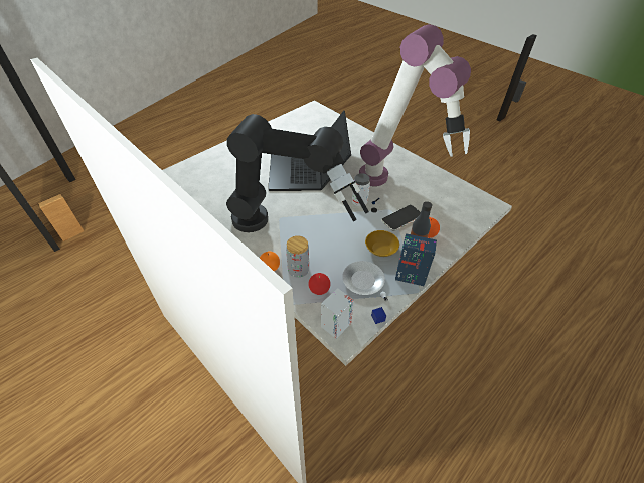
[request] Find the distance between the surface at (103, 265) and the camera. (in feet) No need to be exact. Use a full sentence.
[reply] The camera sees the surface at (103, 265) at a depth of 8 ft.
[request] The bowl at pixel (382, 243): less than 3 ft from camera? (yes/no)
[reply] no
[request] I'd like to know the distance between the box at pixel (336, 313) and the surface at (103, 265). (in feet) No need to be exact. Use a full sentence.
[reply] The box at pixel (336, 313) and the surface at (103, 265) are 7 ft apart.
